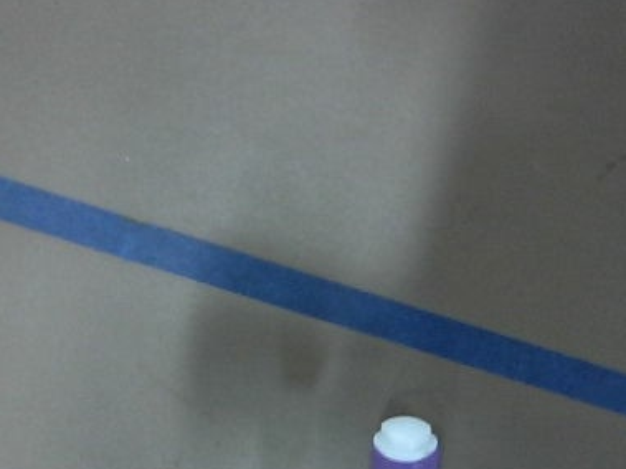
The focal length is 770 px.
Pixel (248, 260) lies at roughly 7.1 inches from the camera.
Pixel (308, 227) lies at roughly 7.0 inches from the camera.
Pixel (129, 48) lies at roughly 6.9 inches from the camera.
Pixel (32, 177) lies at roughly 7.2 inches from the camera.
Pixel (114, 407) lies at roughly 7.5 inches from the camera.
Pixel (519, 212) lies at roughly 6.8 inches from the camera.
